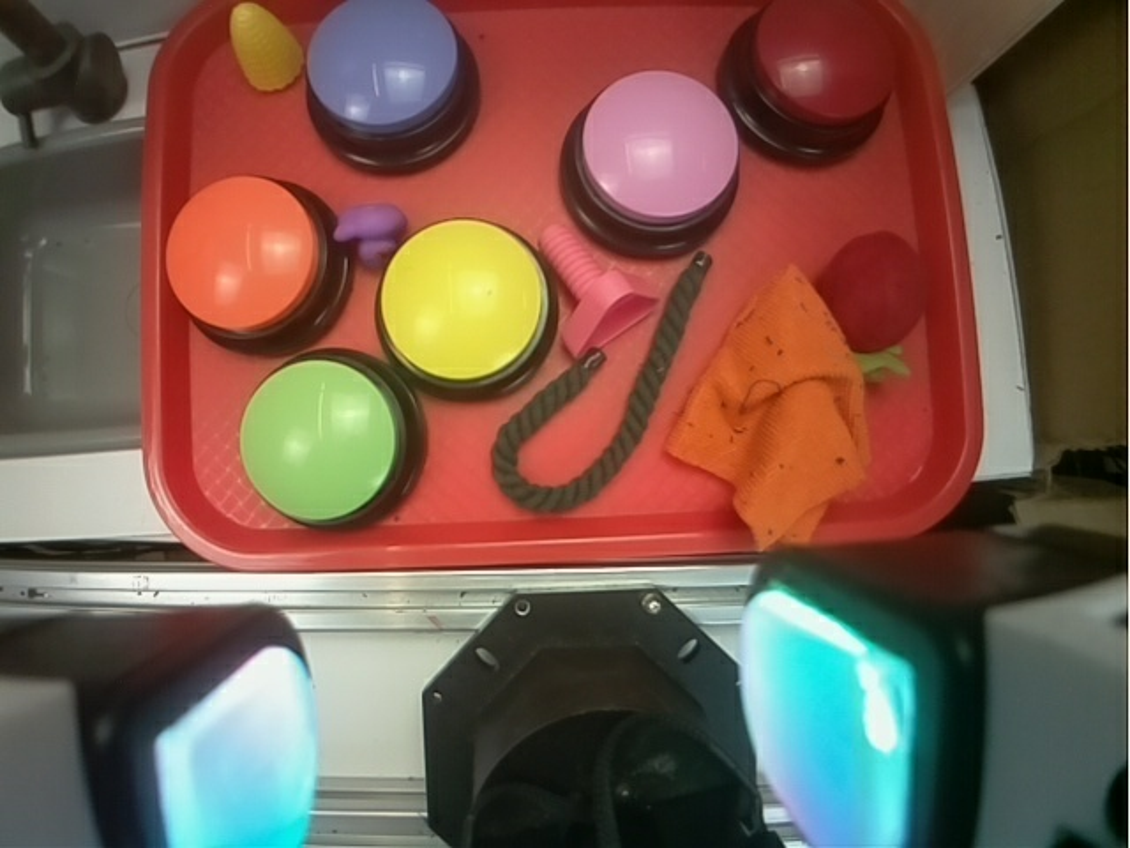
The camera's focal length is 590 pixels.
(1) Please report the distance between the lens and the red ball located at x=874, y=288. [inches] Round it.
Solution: 10 in
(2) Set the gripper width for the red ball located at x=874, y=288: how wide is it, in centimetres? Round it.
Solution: 5 cm
